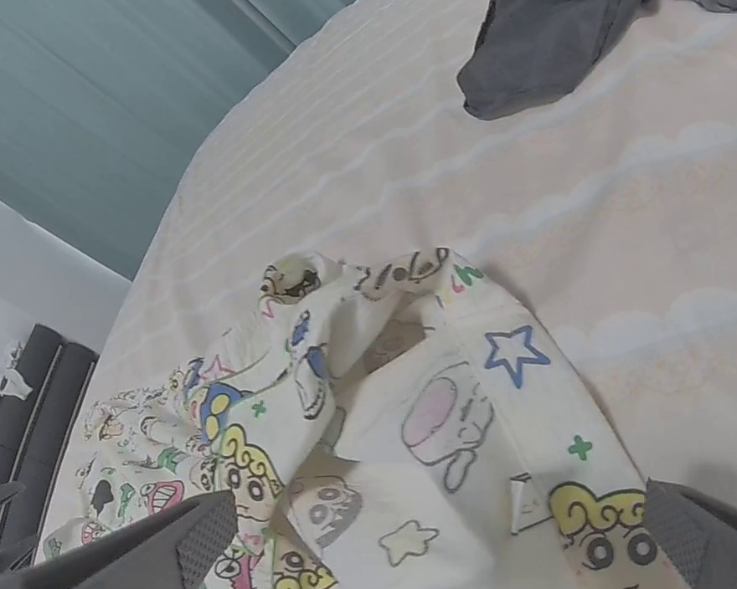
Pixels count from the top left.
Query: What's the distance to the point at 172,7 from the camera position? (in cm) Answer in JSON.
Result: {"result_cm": 117.7}
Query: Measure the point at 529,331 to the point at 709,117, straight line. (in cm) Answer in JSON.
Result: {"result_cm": 12.9}
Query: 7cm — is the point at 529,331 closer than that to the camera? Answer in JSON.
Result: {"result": false}
